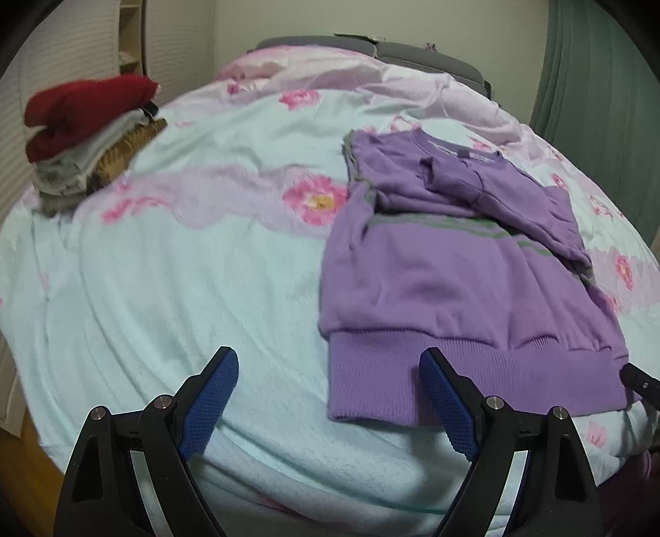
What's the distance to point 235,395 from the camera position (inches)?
3.5 inches

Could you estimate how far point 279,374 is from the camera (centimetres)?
10.4 centimetres

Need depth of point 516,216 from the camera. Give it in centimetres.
21.7 centimetres

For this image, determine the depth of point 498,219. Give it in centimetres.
22.9 centimetres

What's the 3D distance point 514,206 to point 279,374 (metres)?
0.284 metres

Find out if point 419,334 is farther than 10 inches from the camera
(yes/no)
no

